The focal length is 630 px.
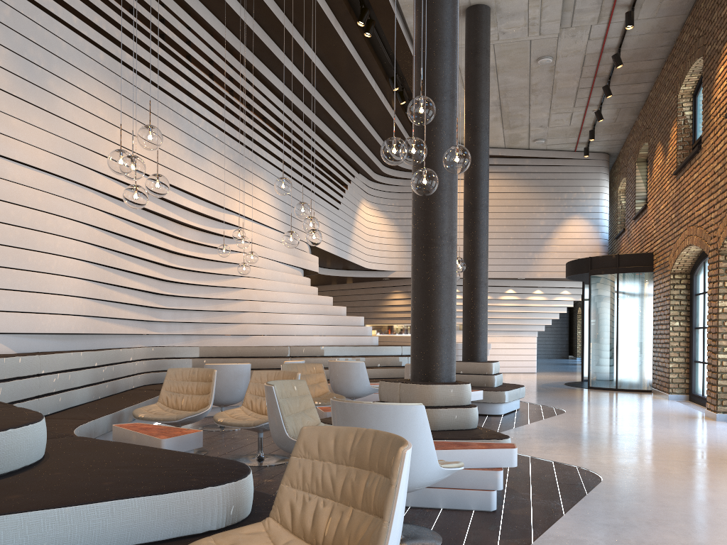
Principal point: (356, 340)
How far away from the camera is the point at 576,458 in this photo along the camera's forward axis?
18.3ft

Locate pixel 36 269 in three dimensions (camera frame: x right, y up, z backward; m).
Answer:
(-2.79, 0.62, -5.45)

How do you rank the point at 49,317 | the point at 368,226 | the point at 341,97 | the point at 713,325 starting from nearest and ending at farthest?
the point at 49,317
the point at 713,325
the point at 341,97
the point at 368,226

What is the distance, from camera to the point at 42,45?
5509 mm

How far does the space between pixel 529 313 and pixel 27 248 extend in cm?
1534

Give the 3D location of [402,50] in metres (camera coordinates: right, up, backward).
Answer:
(0.78, 4.94, -10.67)

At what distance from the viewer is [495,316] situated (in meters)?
18.3

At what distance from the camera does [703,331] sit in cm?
1017

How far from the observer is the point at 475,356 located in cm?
930

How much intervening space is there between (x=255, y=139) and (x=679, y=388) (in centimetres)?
832

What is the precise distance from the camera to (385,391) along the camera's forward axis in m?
5.13

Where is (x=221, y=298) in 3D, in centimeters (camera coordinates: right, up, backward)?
(-201, 63, -938)

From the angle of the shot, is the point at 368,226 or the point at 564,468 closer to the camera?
the point at 564,468

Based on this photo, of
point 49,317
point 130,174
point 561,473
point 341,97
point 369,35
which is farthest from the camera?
point 341,97

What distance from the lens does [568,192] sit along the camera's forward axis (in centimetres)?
1713

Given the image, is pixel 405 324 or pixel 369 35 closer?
pixel 369 35

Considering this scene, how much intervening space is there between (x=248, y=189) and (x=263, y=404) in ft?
16.3

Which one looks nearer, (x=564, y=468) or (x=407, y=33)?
(x=564, y=468)

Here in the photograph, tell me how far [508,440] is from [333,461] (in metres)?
2.67

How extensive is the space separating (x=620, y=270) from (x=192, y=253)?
860cm

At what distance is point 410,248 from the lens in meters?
17.3

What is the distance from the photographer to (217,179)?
28.3 ft

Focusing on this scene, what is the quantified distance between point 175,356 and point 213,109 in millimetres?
3507
